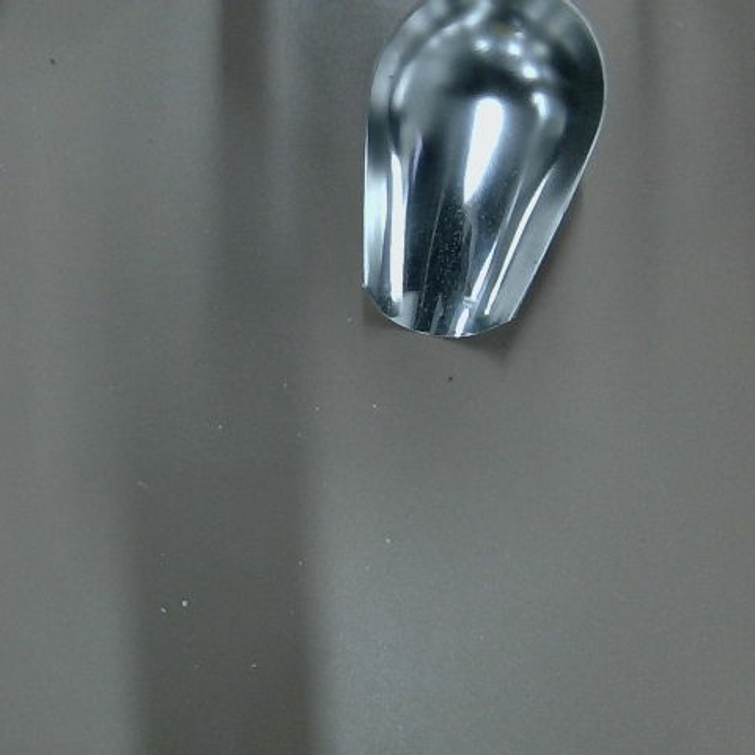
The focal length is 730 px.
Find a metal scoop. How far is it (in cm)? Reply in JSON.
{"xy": [486, 110], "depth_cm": 31.6}
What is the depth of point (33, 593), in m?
0.36
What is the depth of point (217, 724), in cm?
35.0
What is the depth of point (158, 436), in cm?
35.6
